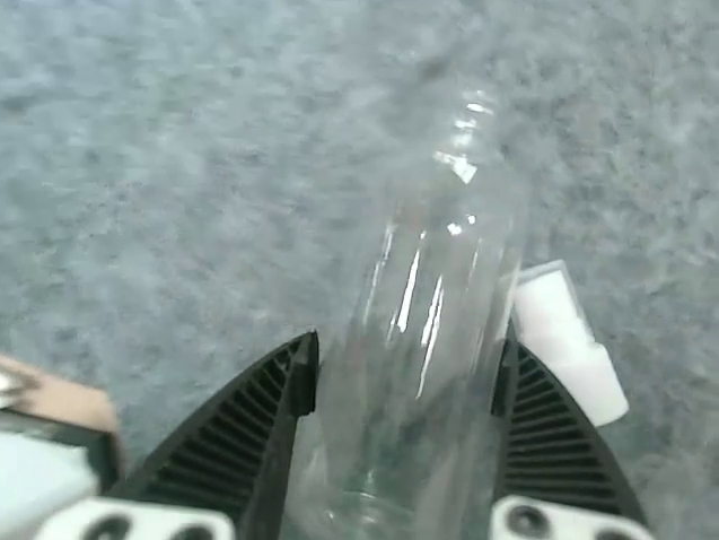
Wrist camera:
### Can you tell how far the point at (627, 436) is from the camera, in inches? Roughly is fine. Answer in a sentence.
Judging by eye, the point at (627, 436) is 6 inches from the camera.

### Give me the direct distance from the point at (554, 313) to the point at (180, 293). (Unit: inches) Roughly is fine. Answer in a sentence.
The distance from the point at (554, 313) to the point at (180, 293) is 4 inches.

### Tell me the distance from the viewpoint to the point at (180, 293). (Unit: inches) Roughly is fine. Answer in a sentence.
In this image, the depth of the point at (180, 293) is roughly 6 inches.

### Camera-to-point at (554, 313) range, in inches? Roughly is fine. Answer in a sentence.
The z-distance from the camera to the point at (554, 313) is 6 inches.

